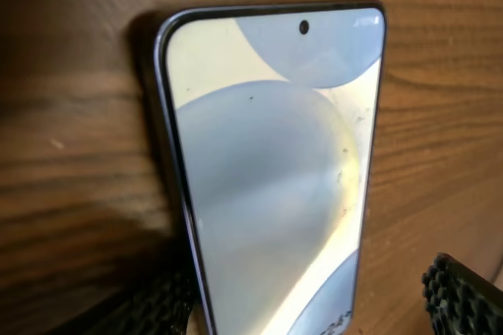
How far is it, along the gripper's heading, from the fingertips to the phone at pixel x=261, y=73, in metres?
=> 0.010 metres
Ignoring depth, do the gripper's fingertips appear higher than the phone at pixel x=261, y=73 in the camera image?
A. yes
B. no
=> B
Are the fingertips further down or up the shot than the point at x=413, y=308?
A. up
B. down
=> A
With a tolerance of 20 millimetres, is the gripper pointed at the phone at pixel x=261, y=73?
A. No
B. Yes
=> A
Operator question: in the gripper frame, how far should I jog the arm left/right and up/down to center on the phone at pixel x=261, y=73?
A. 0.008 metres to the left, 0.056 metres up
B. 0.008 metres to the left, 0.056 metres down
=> A
